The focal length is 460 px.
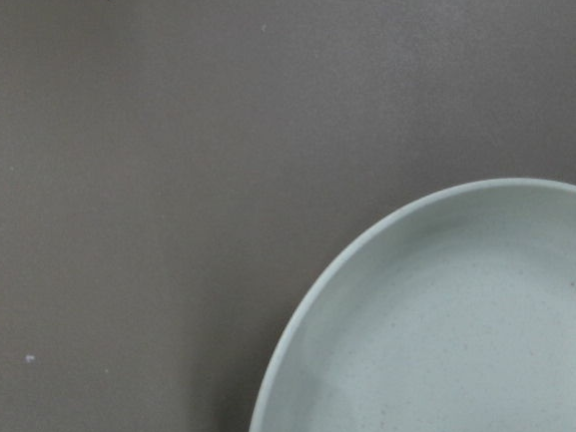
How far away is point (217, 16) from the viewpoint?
7.30 inches

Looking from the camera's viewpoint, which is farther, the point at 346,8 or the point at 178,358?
the point at 346,8

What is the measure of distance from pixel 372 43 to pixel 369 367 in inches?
5.19

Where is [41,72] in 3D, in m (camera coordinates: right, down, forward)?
(-0.090, -0.052, 0.166)

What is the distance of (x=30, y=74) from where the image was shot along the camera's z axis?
165 millimetres

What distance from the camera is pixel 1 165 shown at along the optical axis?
6.19 inches

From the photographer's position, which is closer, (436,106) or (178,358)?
(178,358)

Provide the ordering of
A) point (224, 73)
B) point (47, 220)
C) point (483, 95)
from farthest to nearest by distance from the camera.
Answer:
point (483, 95) → point (224, 73) → point (47, 220)

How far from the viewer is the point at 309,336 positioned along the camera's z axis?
0.160 meters

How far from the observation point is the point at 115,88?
6.73 inches

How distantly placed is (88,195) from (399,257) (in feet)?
0.377

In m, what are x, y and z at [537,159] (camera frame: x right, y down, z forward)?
(0.108, -0.025, 0.205)

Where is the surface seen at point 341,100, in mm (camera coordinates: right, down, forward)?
(22, -47, 190)

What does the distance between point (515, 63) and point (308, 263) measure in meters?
0.135

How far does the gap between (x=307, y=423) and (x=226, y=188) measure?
0.288ft

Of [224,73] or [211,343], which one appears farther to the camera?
[224,73]

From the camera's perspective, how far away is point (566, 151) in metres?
0.209

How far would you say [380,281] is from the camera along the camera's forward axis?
172 mm

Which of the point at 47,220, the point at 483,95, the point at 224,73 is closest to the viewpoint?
the point at 47,220

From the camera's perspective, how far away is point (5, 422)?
0.142 m

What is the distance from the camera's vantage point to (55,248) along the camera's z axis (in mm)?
156

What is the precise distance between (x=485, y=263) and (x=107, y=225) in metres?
0.144

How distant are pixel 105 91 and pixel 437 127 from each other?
0.438 feet
